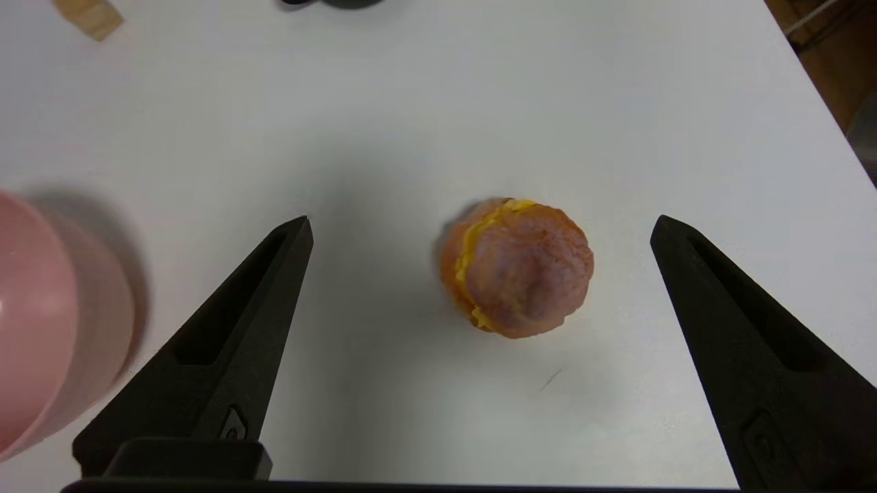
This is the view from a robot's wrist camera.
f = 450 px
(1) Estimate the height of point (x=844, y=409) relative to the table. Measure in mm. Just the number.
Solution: 193
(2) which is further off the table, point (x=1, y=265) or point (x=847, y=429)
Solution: point (x=847, y=429)
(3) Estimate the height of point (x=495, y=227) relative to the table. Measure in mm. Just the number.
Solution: 54
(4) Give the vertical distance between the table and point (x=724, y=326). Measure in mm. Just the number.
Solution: 174
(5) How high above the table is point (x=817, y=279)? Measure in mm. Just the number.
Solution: 0
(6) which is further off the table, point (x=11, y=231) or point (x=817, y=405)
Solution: point (x=817, y=405)
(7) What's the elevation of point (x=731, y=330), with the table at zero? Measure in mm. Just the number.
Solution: 177
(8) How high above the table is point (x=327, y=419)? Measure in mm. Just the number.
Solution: 0
